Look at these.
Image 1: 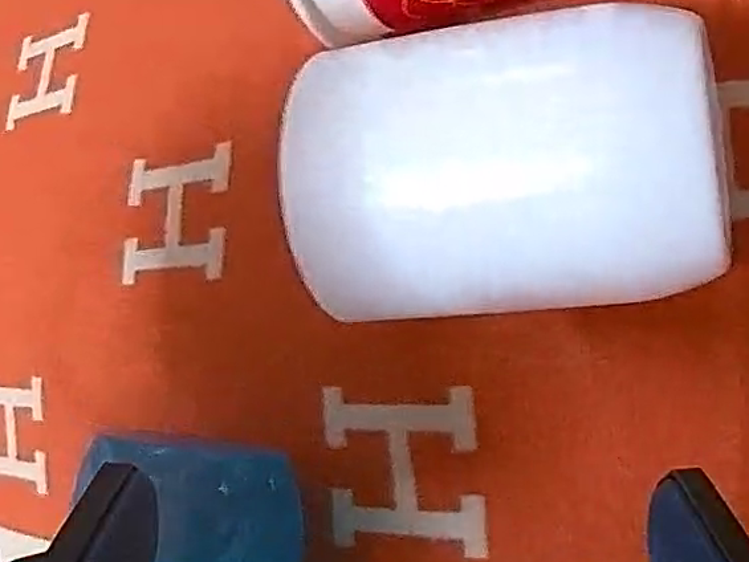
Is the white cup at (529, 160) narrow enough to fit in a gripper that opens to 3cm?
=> No.
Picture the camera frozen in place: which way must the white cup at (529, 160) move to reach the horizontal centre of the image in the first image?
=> Left.
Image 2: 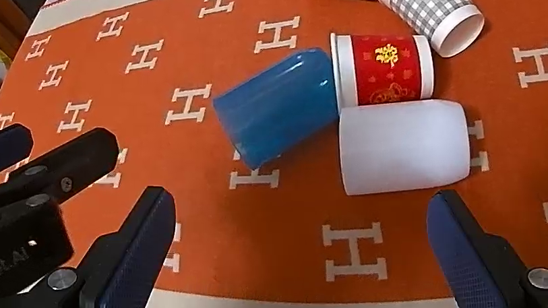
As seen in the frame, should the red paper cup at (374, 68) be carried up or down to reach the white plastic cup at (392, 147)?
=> Down.
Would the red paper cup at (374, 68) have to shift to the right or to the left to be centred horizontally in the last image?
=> Left.
